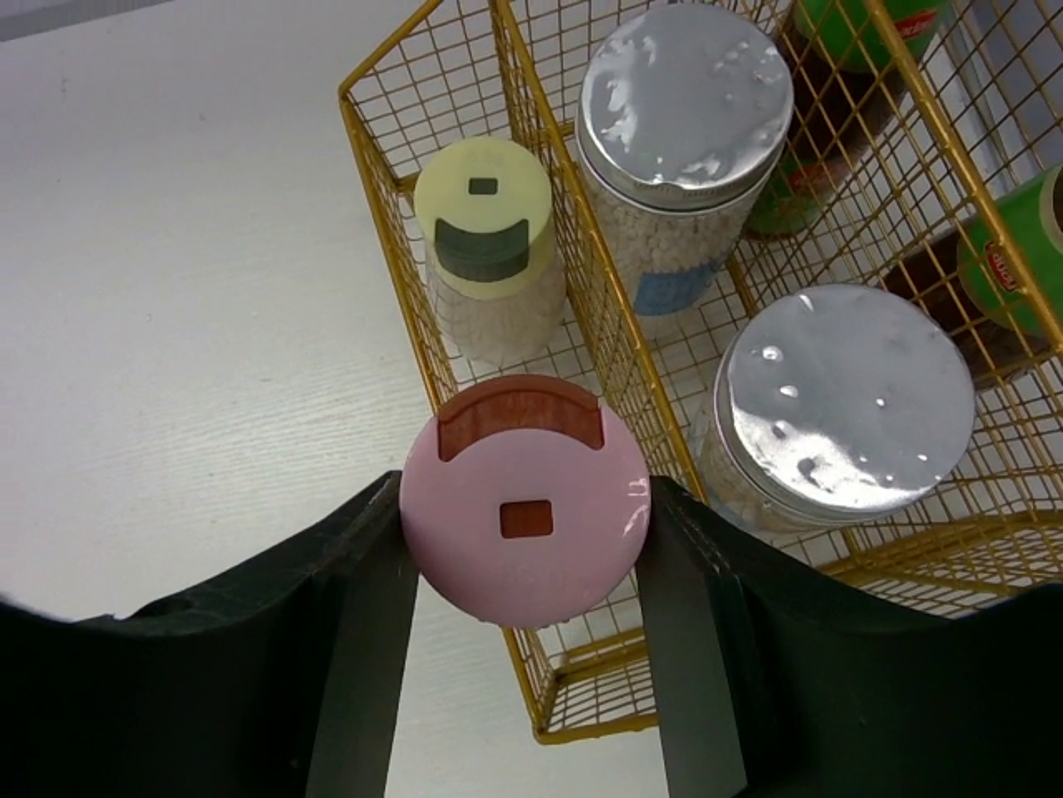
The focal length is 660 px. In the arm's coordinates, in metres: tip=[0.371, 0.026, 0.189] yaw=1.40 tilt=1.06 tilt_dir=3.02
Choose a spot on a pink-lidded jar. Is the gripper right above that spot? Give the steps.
Pink-lidded jar: pixel (525, 521)
Spot straight below the gripper: (525, 487)
Gap right in the image ≈ 0.003 m
Gap up in the image ≈ -0.008 m
Image right, in the arm's axes = (cos(yaw), sin(yaw)) = (cos(1.40), sin(1.40)) = (0.170, 0.985)
Image up, in the arm's axes = (-sin(yaw), cos(yaw)) = (-0.985, 0.170)
Move = gap right × image right + gap up × image up = 0.003 × (0.170, 0.985) + (-0.008) × (-0.985, 0.170) = (0.008, 0.002) m
Goal = tip + move = (0.371, 0.026) + (0.008, 0.002) = (0.379, 0.028) m
Length of the move = √(0.008² + 0.002²) = 0.008 m
Lined up (within 0.02 m)? 0.008 < 0.02, so yes
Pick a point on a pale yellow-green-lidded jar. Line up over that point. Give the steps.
Pale yellow-green-lidded jar: pixel (484, 225)
Spot straight below the gripper: (525, 487)
Gap right in the image ≈ -0.018 m
Gap up in the image ≈ 0.088 m
Image right, in the arm's axes = (cos(yaw), sin(yaw)) = (cos(1.40), sin(1.40)) = (0.170, 0.985)
Image up, in the arm's axes = (-sin(yaw), cos(yaw)) = (-0.985, 0.170)
Move = gap right × image right + gap up × image up = -0.018 × (0.170, 0.985) + 0.088 × (-0.985, 0.170) = (-0.090, -0.003) m
Goal = tip + move = (0.371, 0.026) + (-0.090, -0.003) = (0.281, 0.023) m
Length of the move = √((-0.090)² + (-0.003)²) = 0.090 m
Lined up before moving (within 0.02 m)? 0.090 ≥ 0.02, so no
